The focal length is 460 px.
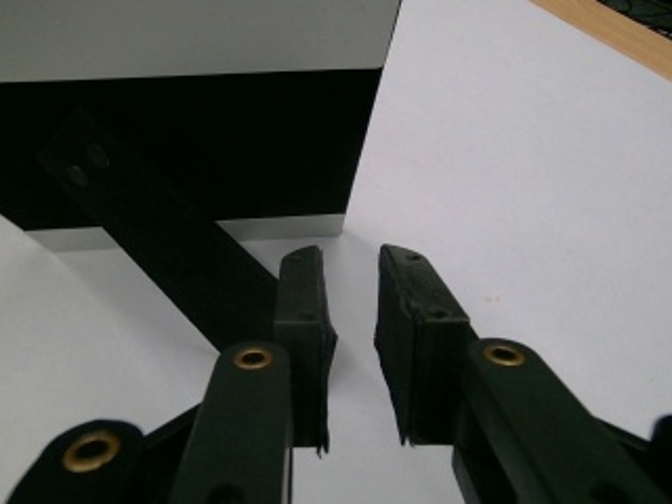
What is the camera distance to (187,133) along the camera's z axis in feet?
0.53

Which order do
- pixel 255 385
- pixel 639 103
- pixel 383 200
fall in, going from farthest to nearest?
pixel 639 103 → pixel 383 200 → pixel 255 385

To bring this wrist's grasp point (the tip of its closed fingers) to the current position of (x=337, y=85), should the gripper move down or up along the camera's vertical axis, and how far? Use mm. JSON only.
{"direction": "up", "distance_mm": 61}

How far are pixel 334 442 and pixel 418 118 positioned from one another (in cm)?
21.6

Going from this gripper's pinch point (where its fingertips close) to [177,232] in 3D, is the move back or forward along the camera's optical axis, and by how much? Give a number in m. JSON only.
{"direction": "forward", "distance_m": 0.053}

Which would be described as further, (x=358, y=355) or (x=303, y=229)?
(x=303, y=229)

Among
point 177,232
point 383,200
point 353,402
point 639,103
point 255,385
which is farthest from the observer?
point 639,103

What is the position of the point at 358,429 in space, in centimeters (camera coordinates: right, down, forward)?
(0.9, 7.7, 19.9)

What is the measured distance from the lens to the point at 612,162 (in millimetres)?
305

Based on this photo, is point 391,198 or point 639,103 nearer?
point 391,198

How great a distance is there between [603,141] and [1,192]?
35.0 centimetres

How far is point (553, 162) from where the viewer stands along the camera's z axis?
0.30 meters

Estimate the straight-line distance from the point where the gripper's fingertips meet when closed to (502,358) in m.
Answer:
0.05

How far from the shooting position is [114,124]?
155 millimetres

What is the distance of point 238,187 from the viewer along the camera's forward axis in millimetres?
199

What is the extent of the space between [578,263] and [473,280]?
63 millimetres

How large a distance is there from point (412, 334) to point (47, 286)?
217mm

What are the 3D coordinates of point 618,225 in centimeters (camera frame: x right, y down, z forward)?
(16.6, -1.5, 27.6)

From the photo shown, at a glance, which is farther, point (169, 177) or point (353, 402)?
point (353, 402)

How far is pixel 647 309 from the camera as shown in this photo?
9.72 inches

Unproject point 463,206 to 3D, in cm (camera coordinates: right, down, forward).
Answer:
(7.5, -2.7, 27.4)

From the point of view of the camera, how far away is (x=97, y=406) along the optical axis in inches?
7.69

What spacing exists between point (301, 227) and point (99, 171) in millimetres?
105

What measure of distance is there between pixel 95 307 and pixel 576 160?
0.985 feet

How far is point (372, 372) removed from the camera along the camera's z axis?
21.4 cm

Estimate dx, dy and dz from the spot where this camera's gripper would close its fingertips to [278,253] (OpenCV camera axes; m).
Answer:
(-0.034, -0.006, 0.131)

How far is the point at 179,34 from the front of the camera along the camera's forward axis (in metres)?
0.13
